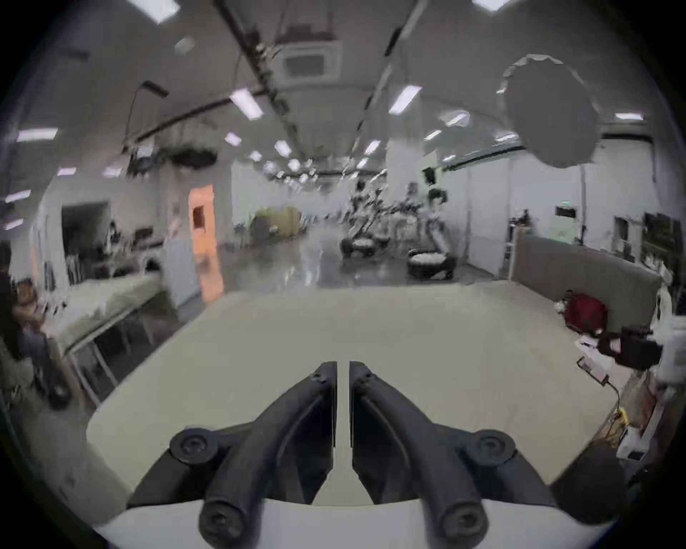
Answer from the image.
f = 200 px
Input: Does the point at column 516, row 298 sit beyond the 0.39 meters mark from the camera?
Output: Yep.
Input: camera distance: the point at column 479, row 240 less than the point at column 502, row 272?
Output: Nope.
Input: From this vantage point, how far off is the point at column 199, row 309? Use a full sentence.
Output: The point at column 199, row 309 lies at roughly 1.99 meters from the camera.
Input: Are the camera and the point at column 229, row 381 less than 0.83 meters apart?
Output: Yep.
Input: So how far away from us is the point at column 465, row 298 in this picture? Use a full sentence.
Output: The distance from the camera to the point at column 465, row 298 is 0.96 meters.
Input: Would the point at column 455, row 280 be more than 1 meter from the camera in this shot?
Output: Yep.
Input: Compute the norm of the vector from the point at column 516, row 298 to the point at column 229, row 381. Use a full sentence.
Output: The point at column 516, row 298 and the point at column 229, row 381 sit about 1.39 meters from each other.
